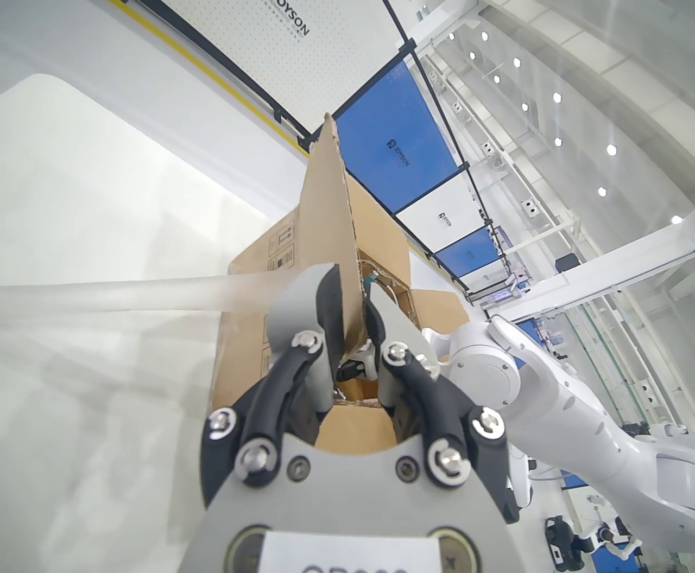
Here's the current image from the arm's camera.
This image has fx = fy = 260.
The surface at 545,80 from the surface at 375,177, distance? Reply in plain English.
It's about 7.42 meters.
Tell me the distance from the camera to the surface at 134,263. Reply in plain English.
Maybe 0.29 meters.
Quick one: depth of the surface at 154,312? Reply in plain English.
The camera is 0.29 meters from the surface at 154,312.
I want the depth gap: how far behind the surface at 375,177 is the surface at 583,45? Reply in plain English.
Estimated 2.54 meters.
